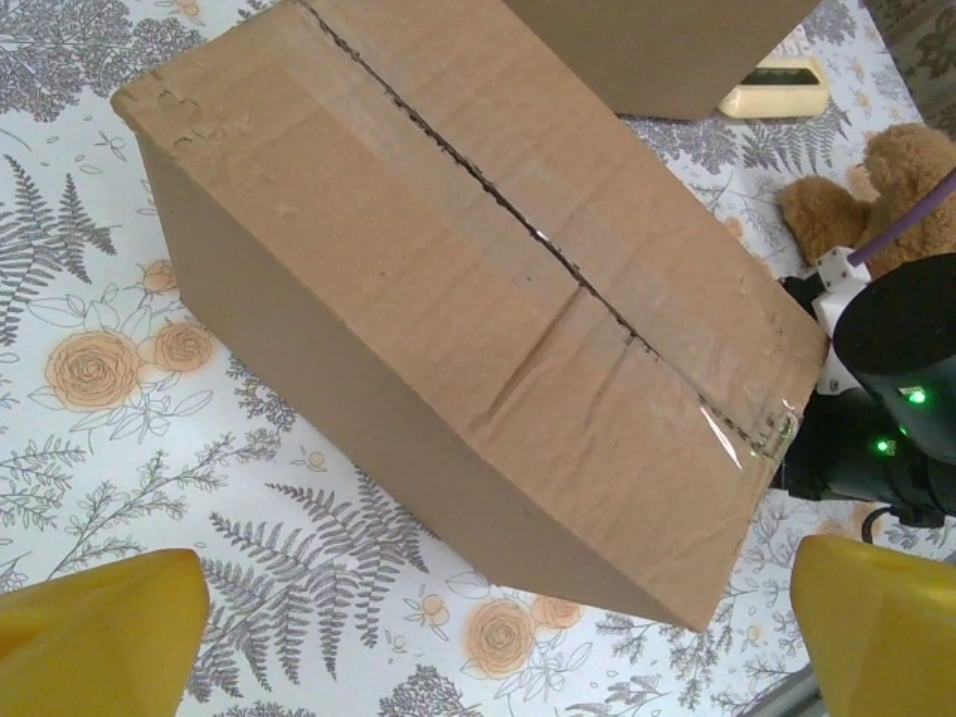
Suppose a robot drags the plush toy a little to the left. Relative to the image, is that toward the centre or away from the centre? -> toward the centre
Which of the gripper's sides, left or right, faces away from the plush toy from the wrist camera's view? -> left
